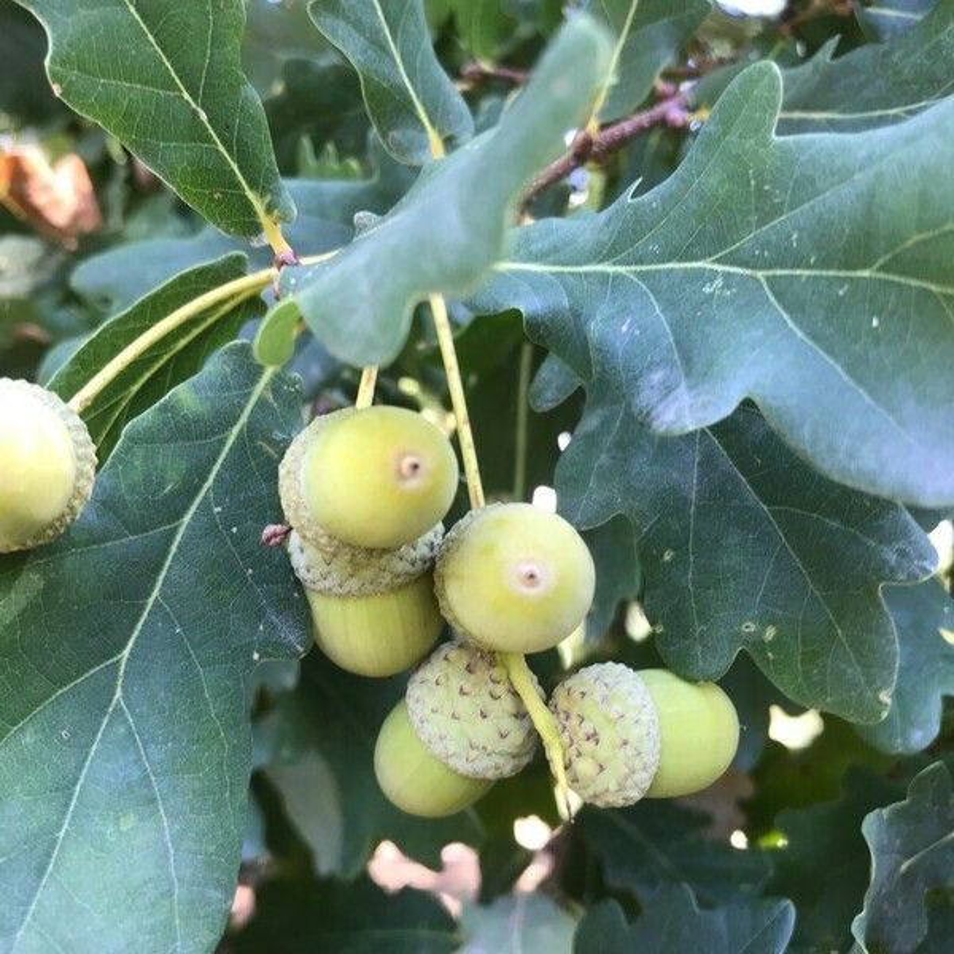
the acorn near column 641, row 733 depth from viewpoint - 23.7 cm
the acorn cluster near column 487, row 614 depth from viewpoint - 22.1 cm
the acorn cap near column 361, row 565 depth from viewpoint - 23.3 cm
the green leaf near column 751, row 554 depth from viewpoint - 25.0 cm
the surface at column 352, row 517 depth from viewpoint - 21.3 cm
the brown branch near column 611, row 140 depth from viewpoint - 30.2 cm
